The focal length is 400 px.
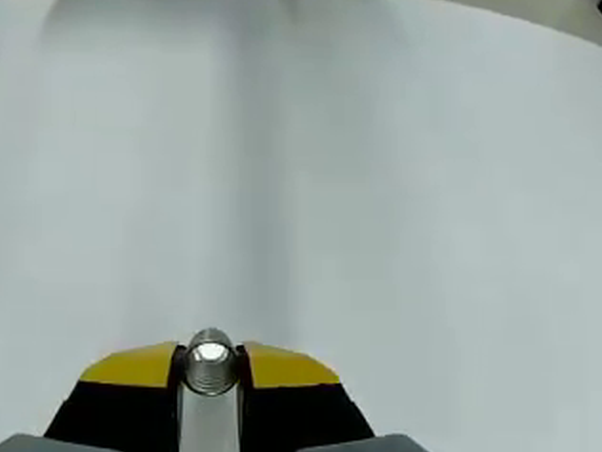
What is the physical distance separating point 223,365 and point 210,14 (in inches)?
12.26

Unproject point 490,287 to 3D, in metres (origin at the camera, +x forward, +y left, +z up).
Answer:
(0.253, -0.131, -0.044)

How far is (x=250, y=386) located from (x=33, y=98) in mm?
273

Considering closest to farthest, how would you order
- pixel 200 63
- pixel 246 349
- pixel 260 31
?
pixel 246 349 → pixel 200 63 → pixel 260 31

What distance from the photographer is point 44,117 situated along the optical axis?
9.30 inches

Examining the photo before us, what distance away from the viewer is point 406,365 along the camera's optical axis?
0.718ft

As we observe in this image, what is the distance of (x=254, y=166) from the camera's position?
0.25 meters

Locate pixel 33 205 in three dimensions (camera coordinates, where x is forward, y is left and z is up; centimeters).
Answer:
(20.7, 16.2, 0.9)

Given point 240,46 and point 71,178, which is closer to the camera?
point 71,178

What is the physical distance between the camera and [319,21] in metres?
0.34

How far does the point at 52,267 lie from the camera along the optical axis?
195 millimetres

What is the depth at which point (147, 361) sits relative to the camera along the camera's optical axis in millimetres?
95

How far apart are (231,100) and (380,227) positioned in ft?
0.45

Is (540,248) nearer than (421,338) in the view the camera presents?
No

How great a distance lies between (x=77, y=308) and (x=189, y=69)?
193mm

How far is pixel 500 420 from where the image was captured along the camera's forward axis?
21.3 cm

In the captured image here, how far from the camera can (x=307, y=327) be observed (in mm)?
216
